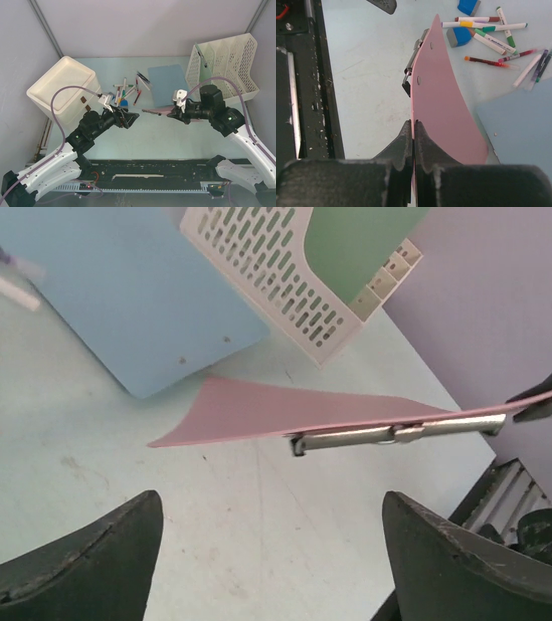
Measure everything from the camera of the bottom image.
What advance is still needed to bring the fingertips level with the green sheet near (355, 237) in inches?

15 inches more.

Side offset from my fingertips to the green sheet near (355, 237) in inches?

Probably 4 inches right.

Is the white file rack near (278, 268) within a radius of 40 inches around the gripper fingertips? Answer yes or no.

yes

